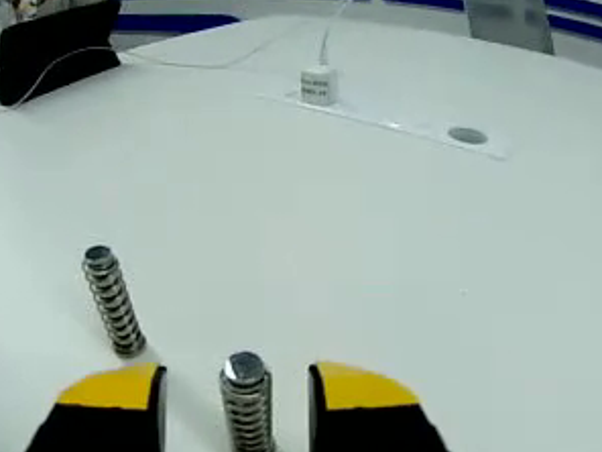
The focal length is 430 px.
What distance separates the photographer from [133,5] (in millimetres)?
3198

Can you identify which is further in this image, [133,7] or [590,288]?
[133,7]

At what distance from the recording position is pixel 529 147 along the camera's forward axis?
0.375 metres

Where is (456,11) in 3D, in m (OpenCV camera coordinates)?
(0.812, -1.024, 1.838)

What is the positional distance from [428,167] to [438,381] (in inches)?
8.10

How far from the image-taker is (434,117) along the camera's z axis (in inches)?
17.12

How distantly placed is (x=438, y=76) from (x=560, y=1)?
1.578 metres

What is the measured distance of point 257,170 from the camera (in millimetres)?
339

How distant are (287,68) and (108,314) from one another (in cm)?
51.5

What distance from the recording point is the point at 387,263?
24.5 cm

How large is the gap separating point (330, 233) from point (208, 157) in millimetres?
146

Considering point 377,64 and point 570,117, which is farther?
point 377,64

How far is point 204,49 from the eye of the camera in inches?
28.78

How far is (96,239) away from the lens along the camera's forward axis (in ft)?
0.849

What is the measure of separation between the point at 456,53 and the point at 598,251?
0.578 m

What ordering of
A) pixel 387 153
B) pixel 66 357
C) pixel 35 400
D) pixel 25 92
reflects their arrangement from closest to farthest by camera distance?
pixel 35 400 < pixel 66 357 < pixel 387 153 < pixel 25 92

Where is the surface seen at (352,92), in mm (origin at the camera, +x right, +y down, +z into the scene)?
(66, -160, 502)

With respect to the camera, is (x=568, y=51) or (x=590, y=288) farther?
(x=568, y=51)

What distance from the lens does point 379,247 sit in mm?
258

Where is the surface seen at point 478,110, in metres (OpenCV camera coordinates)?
(0.210, -0.125, 0.454)

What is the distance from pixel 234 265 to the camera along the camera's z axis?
0.244m

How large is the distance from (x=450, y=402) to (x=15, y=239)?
28.4cm

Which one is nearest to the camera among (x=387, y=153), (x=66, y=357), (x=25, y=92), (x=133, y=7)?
(x=66, y=357)
